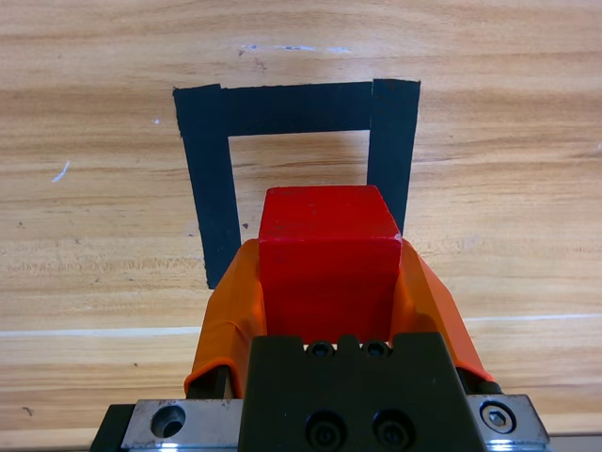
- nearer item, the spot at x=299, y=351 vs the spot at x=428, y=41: The spot at x=299, y=351
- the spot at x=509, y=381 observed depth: 9 in
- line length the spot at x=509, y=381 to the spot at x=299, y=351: 9 in
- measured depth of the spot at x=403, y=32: 6 in
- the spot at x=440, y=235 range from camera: 7 in
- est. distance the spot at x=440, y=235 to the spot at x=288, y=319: 4 in
